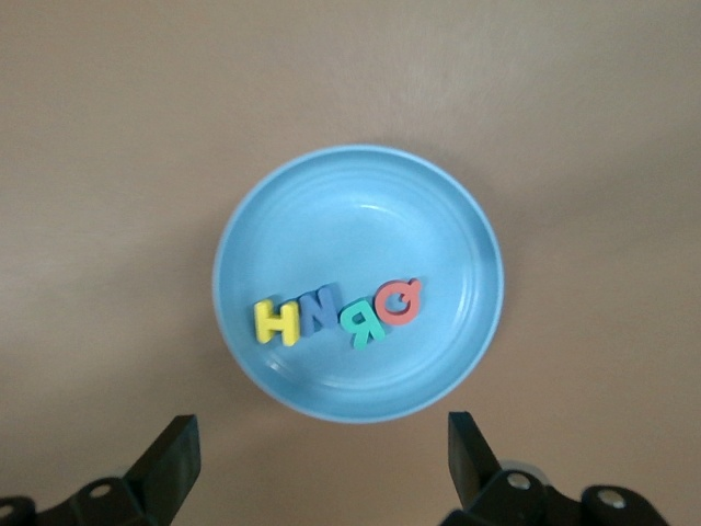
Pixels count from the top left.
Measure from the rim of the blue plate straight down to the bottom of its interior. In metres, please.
0.021
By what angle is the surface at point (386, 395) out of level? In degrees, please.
28
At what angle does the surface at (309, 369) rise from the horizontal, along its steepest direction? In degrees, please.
13
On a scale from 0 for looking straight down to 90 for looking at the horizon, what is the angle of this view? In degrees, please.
13
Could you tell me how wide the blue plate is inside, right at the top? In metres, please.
0.192
